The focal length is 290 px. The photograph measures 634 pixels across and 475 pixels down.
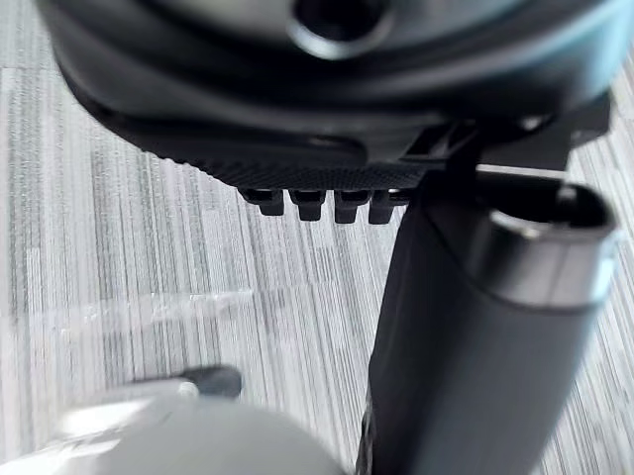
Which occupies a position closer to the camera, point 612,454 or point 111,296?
point 111,296

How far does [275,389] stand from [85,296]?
0.37 meters

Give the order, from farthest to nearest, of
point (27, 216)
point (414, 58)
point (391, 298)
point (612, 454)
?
point (612, 454)
point (27, 216)
point (391, 298)
point (414, 58)

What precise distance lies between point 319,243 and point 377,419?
1.910 ft

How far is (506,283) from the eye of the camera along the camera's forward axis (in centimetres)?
4.0

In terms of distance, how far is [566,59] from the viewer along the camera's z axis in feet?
0.12

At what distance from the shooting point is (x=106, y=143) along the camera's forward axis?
553mm

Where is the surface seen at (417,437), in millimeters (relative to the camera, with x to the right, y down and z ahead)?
(18, 38, 60)

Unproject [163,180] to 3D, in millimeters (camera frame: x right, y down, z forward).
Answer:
(-318, -141, 570)

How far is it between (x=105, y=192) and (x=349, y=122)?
2.114 feet

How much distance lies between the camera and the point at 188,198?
57.9 cm

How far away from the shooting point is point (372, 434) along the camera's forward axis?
0.236 ft

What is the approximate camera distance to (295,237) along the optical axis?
0.63 metres

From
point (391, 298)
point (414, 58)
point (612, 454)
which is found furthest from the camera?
point (612, 454)

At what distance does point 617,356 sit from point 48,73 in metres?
1.62

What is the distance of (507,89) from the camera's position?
41 mm

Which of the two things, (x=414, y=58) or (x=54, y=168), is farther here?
(x=54, y=168)

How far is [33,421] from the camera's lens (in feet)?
1.48

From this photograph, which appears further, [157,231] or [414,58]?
[157,231]

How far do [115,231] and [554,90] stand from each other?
0.64m

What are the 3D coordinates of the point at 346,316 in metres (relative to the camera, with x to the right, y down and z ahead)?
(0.039, 0.137, 0.638)

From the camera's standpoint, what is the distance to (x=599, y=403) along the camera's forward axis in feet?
2.77

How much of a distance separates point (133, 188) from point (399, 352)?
0.64 metres
